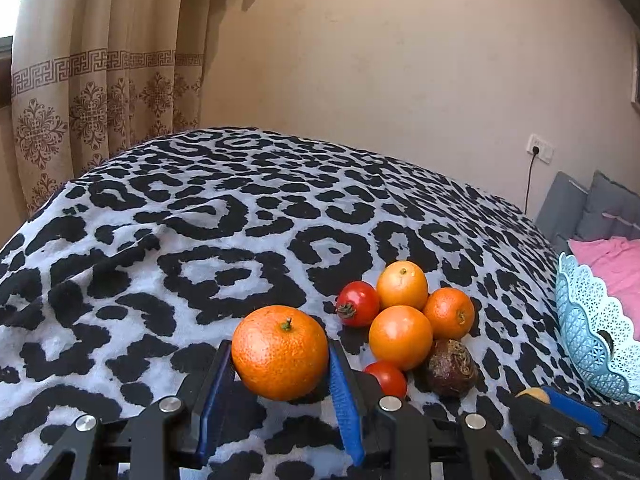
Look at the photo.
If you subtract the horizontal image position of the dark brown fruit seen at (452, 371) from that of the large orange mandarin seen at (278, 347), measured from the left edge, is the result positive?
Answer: No
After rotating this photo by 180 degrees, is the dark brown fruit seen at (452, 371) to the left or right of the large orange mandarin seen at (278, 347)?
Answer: Left
